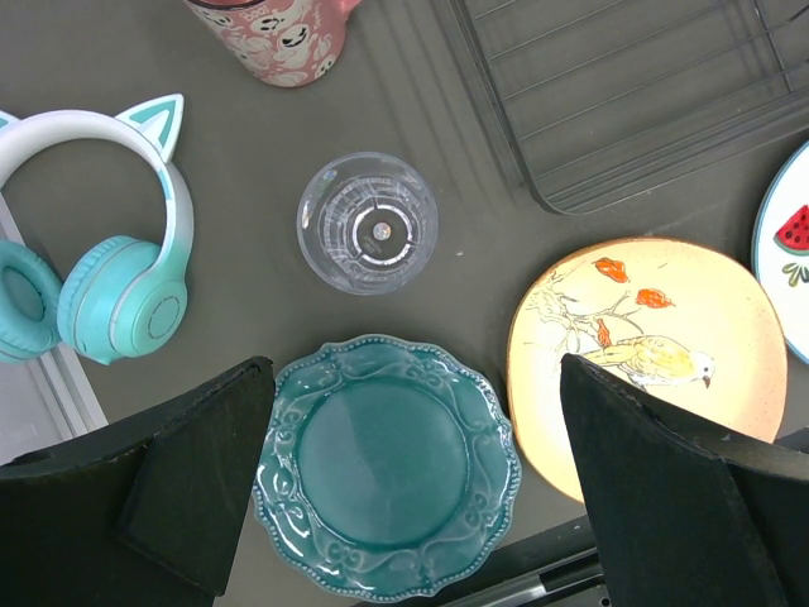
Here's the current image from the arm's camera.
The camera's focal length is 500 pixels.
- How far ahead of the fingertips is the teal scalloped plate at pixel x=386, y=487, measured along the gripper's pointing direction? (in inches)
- 2.2 inches
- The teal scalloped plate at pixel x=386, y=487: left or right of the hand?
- Left
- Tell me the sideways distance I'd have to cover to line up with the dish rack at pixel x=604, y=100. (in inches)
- Right: 5.5 inches
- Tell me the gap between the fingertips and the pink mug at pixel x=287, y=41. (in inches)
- 9.8 inches
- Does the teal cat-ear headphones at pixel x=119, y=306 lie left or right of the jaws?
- Left
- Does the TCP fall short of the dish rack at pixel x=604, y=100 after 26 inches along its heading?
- No
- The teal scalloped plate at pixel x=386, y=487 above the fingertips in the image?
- No
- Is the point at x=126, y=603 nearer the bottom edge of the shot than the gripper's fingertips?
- Yes
